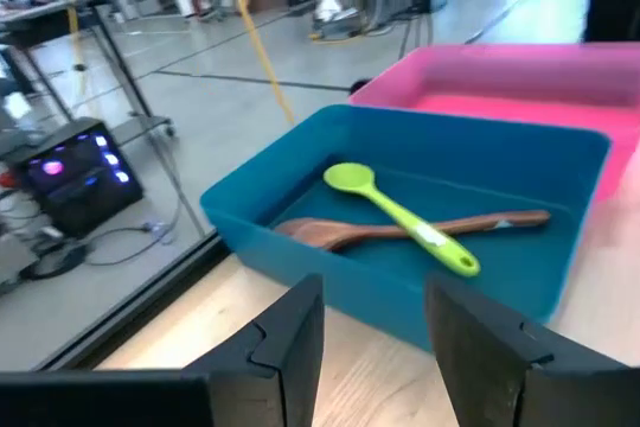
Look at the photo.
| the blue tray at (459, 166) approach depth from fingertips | 25cm |
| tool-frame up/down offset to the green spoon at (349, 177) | down by 4cm |
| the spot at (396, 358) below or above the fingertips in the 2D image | below |
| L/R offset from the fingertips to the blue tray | right by 10cm |
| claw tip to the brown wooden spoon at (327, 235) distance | 20cm |
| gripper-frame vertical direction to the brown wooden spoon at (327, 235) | down |
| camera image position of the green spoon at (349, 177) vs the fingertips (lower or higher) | higher |
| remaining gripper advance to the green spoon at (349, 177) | 27cm |
